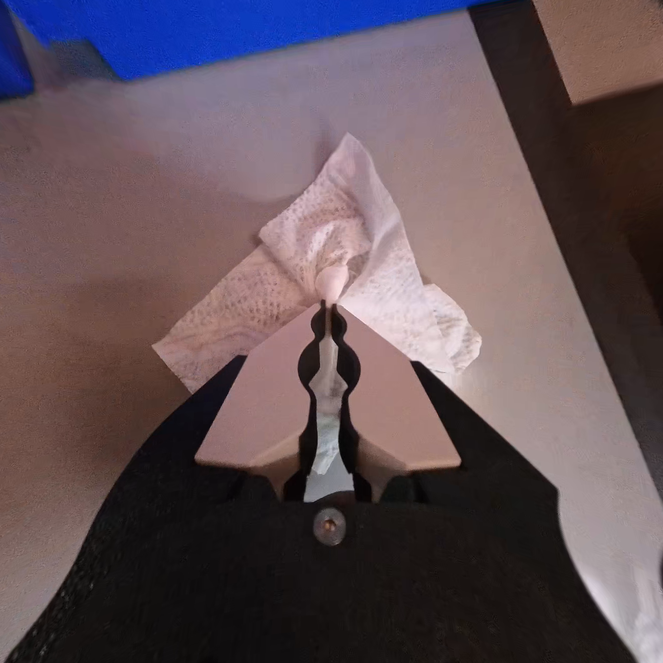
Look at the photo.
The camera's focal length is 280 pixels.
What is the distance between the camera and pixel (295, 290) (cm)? About 15.5 centimetres
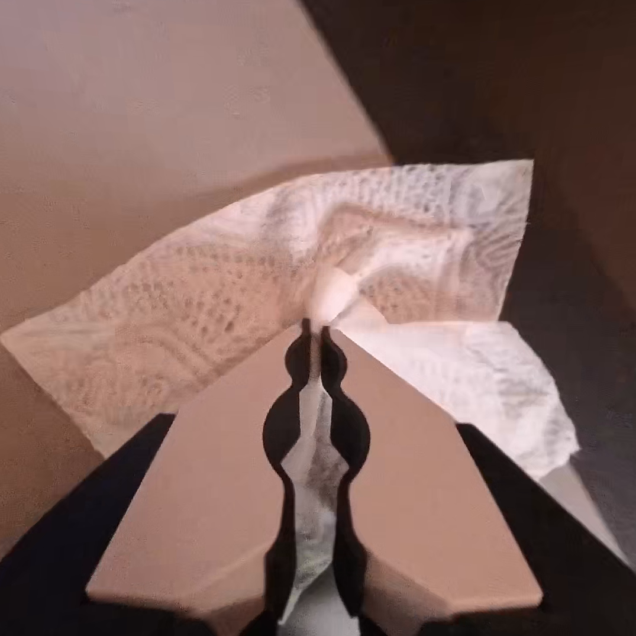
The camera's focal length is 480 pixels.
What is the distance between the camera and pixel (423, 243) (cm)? About 15.7 centimetres
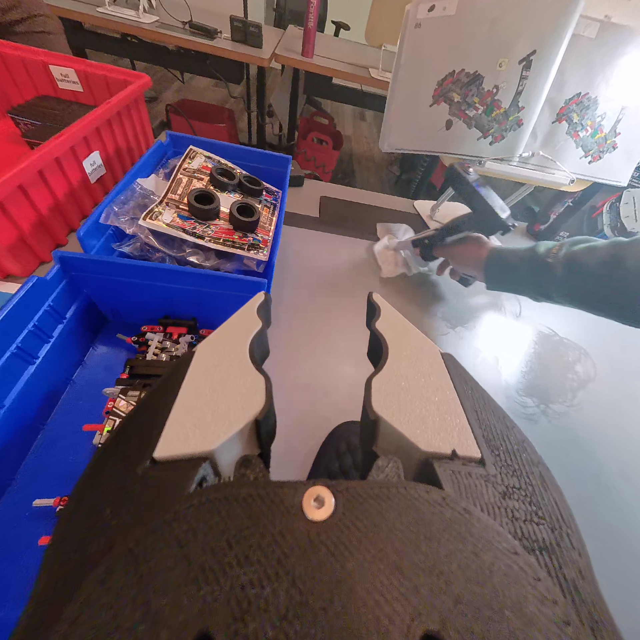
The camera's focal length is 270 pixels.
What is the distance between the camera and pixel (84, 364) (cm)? About 30.7 centimetres
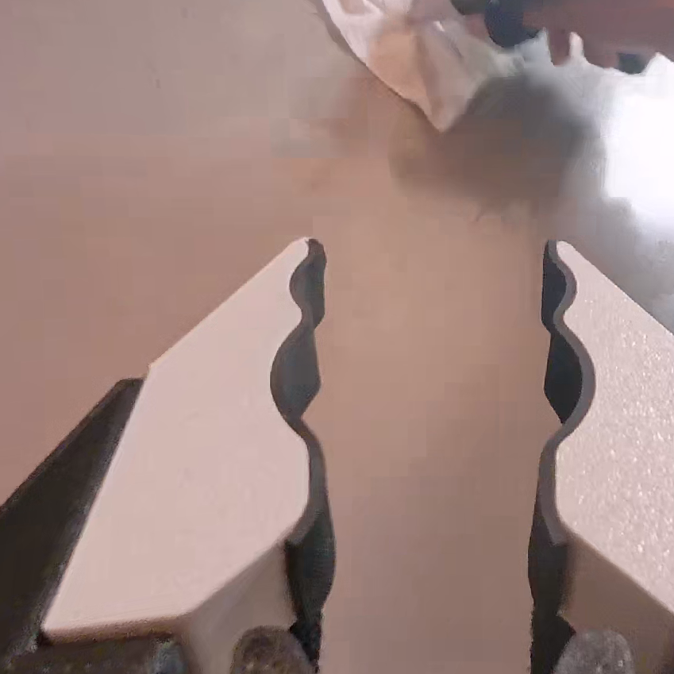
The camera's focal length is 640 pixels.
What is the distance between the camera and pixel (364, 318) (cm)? About 33.8 centimetres
